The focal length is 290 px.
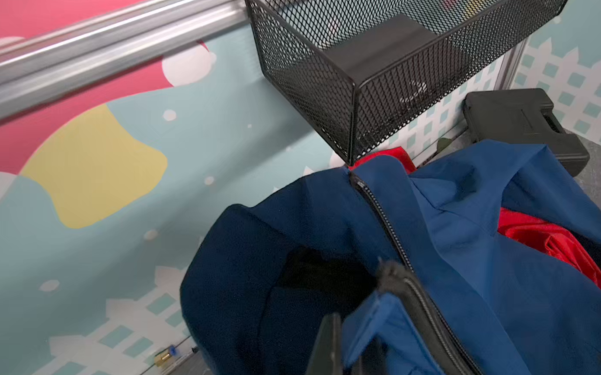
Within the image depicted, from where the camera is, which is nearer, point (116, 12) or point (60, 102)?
point (116, 12)

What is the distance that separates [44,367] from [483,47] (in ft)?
1.950

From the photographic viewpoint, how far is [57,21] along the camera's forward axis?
240 millimetres

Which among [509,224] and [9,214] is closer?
[9,214]

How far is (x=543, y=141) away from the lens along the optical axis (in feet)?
1.710

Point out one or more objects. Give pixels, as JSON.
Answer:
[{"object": "black zipper", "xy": [389, 222]}]

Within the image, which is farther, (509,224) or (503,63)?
(503,63)

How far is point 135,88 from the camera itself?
11.47 inches

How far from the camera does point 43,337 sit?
1.255ft

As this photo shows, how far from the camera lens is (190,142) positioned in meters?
0.351

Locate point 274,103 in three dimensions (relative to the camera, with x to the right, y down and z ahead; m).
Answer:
(-0.031, -0.104, 0.384)

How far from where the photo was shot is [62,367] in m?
0.421

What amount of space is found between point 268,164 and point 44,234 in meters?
0.238

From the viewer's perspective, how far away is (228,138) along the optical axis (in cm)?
37.5

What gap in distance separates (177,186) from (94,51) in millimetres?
166

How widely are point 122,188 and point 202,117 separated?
0.348ft

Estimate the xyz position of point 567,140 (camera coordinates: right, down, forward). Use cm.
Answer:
(54.6, -8.9, 51.1)

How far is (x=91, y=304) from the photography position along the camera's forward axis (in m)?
0.394
